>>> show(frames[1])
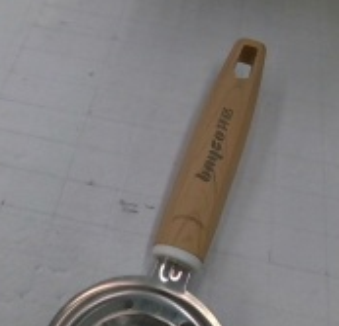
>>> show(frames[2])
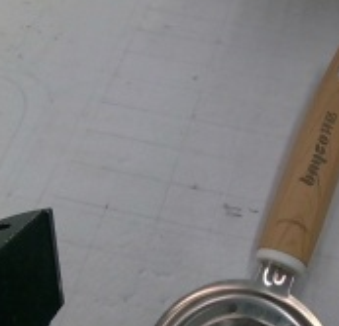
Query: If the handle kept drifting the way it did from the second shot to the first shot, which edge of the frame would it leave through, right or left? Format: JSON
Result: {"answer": "left"}
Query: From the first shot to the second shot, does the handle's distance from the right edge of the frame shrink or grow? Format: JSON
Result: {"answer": "shrink"}
